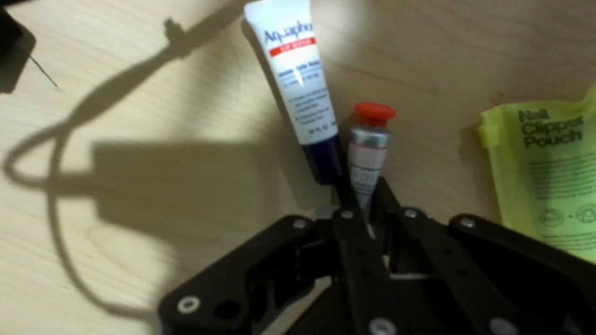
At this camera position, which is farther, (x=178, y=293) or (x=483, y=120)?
(x=483, y=120)

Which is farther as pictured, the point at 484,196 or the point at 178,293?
the point at 484,196

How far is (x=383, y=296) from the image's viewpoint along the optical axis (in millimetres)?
78

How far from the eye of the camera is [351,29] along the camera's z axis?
6.02 inches

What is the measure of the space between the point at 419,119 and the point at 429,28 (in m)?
0.041

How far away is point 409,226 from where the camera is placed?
0.122 meters

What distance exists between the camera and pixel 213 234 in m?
0.181

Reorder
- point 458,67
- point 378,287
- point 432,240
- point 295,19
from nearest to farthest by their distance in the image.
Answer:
point 378,287 → point 432,240 → point 295,19 → point 458,67

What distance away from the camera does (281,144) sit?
16.8 cm

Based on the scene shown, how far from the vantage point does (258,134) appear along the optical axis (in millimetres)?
166

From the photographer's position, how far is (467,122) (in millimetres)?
164

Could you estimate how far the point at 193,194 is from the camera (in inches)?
6.90

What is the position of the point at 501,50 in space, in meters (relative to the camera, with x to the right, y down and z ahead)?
(0.091, -0.054, 0.155)

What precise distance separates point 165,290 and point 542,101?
8.29 inches

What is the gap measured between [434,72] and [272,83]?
0.247 ft

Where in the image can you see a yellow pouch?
(549, 186)

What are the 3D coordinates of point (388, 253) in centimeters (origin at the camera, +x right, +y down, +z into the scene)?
(3.7, 3.6, 14.4)

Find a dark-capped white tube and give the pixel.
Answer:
(298,79)

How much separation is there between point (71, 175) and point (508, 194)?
214 millimetres
